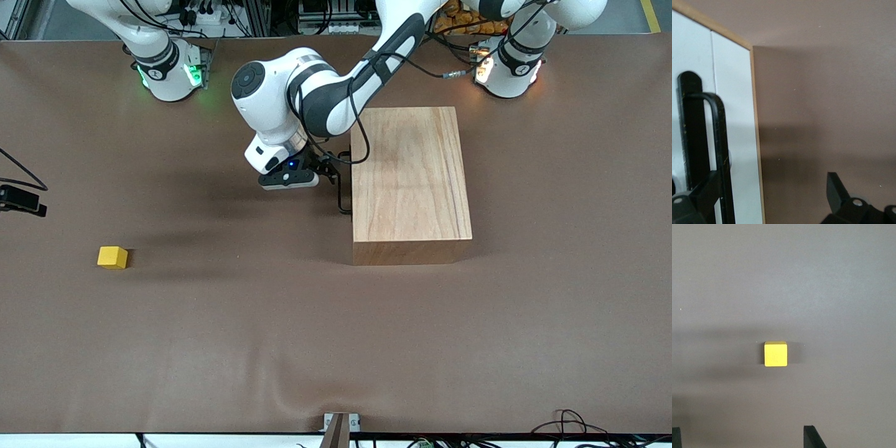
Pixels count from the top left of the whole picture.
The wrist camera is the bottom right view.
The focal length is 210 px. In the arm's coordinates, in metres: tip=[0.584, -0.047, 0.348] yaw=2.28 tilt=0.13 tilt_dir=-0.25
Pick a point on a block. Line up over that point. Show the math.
Block: at (776, 354)
Spot straight below the gripper: (764, 354)
Error right in the image: about 0.025 m
Error up in the image: about 0.001 m
Image right, in the arm's axes = (cos(yaw), sin(yaw)) = (cos(2.28), sin(2.28)) = (-0.651, 0.759)
Image up, in the arm's axes = (-sin(yaw), cos(yaw)) = (-0.759, -0.651)
Move = error right * image right + error up * image up = 0.025 * (-0.651, 0.759) + 0.001 * (-0.759, -0.651) = (-0.017, 0.018) m
Goal = tip + move = (0.584, -0.047) + (-0.017, 0.018) = (0.567, -0.029) m
Length of the move = sqrt((-0.017)^2 + 0.018^2) = 0.025 m
Lined up already (within 0.02 m)? 0.025 >= 0.02, so no
